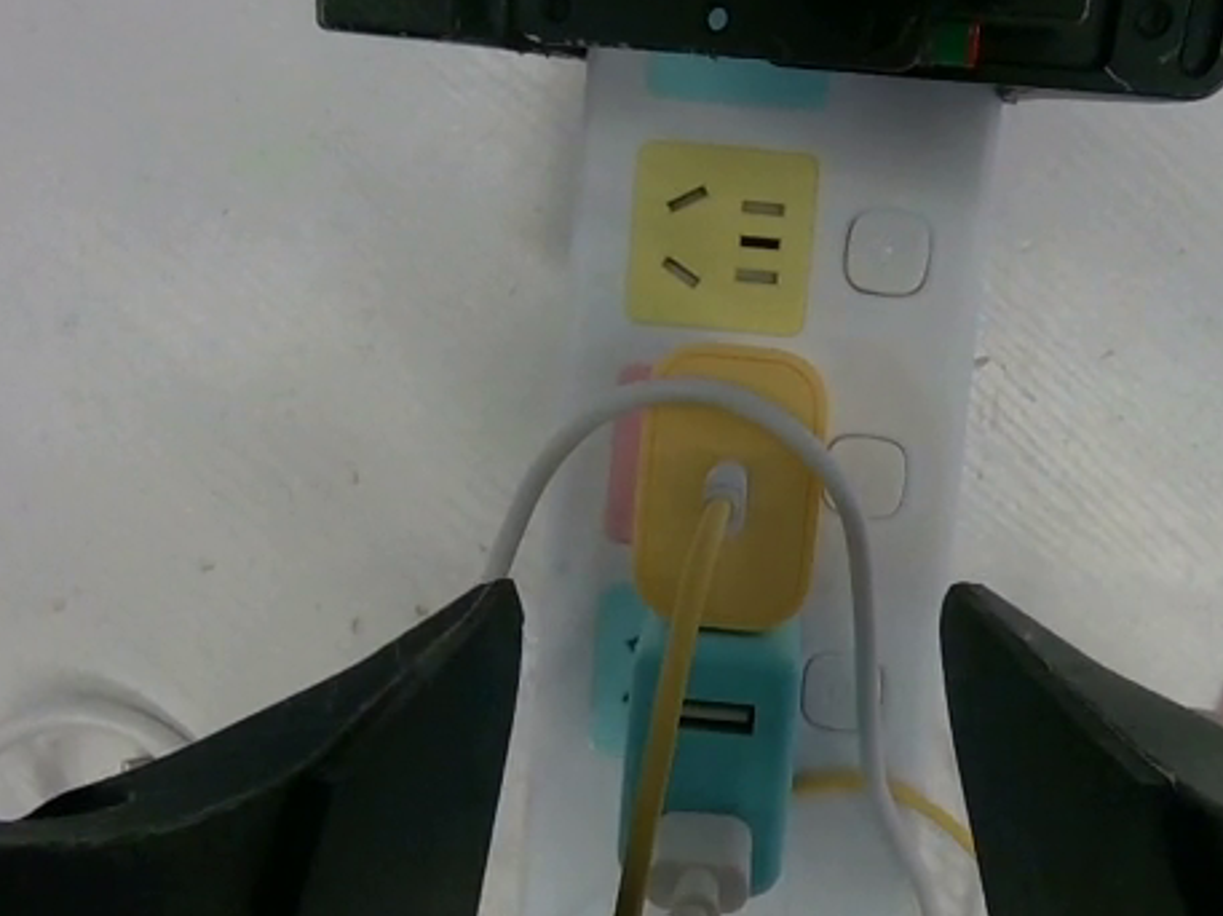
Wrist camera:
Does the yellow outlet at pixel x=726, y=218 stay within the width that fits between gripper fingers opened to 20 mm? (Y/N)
N
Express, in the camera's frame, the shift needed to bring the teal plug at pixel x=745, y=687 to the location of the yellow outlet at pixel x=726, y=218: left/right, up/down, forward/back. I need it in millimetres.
left: 3 mm; up: 80 mm; forward: 33 mm
